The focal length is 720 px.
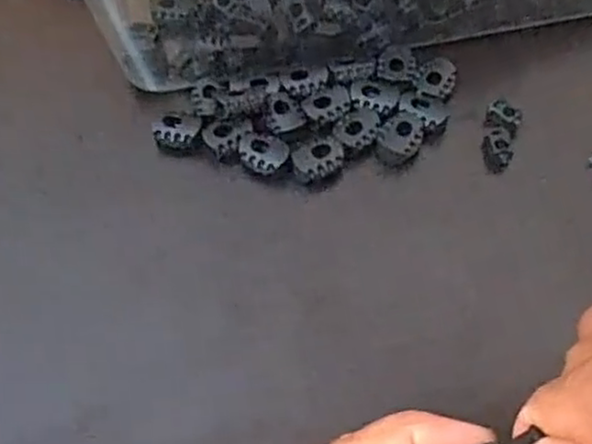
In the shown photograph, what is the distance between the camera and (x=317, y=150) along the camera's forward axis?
295 mm

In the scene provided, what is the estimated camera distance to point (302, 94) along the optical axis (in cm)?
31.2

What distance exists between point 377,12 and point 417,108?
45 millimetres

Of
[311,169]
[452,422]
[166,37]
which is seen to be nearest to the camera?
[452,422]

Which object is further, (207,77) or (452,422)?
(207,77)

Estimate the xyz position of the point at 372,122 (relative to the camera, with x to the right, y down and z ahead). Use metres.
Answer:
(0.032, -0.042, 0.305)

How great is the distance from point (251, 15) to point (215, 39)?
0.064 ft

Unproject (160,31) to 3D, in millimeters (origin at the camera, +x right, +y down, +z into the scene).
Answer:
(-63, -89, 335)

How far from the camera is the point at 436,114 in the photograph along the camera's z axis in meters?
0.31

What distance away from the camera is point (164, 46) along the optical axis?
33.0cm

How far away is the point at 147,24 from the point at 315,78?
0.09 m

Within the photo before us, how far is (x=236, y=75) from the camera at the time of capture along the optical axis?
12.50 inches

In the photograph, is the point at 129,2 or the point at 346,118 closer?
the point at 346,118

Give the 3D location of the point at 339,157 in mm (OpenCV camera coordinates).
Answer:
(18, -27, 296)

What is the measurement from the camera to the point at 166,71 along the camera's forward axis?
322 mm

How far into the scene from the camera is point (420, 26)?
316 millimetres

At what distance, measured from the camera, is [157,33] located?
335 mm

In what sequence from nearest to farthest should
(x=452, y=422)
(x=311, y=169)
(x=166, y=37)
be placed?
(x=452, y=422) < (x=311, y=169) < (x=166, y=37)

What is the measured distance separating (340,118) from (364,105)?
0.043 feet

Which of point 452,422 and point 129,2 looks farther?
point 129,2

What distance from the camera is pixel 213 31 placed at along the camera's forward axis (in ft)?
1.04

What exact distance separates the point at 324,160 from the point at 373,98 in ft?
0.13
